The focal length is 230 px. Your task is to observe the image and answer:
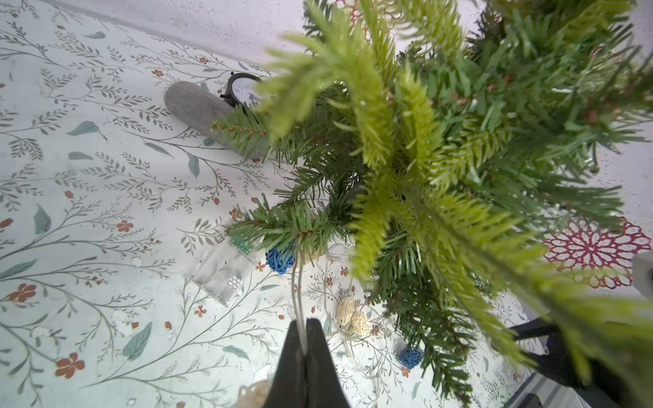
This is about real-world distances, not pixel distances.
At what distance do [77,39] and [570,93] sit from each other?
54.2 cm

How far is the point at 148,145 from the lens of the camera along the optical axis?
1.043 feet

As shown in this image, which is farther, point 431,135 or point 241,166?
point 241,166

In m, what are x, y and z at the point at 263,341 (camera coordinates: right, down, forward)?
(-0.058, 0.160, 0.280)

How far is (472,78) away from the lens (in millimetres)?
98

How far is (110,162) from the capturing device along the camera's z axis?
0.941ft

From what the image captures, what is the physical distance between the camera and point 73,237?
24.2 cm

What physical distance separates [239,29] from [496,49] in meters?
0.504

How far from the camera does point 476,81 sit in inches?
3.86

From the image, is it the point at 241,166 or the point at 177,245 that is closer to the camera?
the point at 177,245

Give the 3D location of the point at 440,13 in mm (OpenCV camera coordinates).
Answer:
(55, -74, 96)

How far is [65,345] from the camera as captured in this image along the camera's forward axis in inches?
8.20

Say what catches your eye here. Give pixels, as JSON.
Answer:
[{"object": "string lights", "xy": [299, 282]}, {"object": "clear box", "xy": [225, 273]}]

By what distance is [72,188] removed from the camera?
25.9cm

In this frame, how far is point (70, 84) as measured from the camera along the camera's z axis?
0.995ft

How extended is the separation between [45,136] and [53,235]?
118mm

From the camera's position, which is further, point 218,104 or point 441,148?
point 218,104

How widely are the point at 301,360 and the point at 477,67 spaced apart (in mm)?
129
